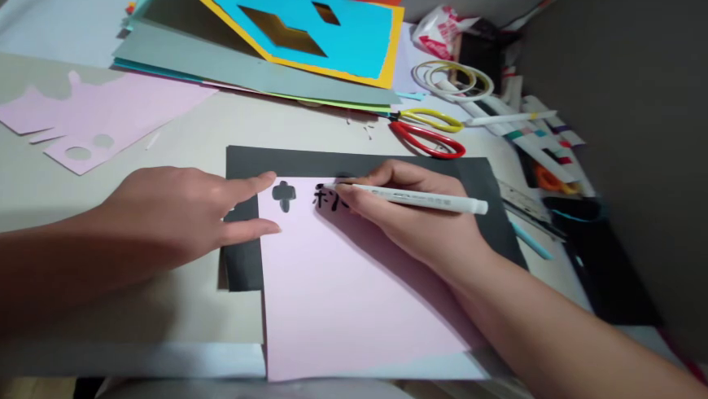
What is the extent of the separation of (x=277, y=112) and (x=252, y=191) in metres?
0.13

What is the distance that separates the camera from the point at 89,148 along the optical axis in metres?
0.15

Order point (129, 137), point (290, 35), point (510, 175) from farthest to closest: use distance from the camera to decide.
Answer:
point (510, 175) > point (290, 35) > point (129, 137)

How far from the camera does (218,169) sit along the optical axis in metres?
0.20

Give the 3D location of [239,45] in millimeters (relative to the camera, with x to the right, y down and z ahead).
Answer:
(-118, -229, 230)

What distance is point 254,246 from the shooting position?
202 millimetres

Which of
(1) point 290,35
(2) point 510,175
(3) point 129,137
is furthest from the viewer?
(2) point 510,175

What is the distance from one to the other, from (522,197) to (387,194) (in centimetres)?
22.8

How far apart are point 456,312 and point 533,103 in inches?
16.59

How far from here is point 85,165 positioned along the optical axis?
0.474 ft

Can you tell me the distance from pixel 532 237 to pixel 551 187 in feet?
0.37

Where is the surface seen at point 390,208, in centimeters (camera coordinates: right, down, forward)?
(2.4, 0.8, 20.7)

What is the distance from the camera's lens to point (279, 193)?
0.22 meters

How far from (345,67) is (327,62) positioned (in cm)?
2.3

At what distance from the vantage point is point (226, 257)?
0.18 m

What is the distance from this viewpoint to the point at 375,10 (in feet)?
1.09

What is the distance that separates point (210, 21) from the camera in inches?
8.69

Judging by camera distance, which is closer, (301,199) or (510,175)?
(301,199)

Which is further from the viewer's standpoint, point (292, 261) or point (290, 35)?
point (290, 35)

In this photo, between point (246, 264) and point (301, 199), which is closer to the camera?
point (246, 264)

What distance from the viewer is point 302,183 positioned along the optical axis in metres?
0.24

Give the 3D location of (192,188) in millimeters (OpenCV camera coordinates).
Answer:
(-91, -6, 129)

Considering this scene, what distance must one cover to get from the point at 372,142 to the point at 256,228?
0.18 metres
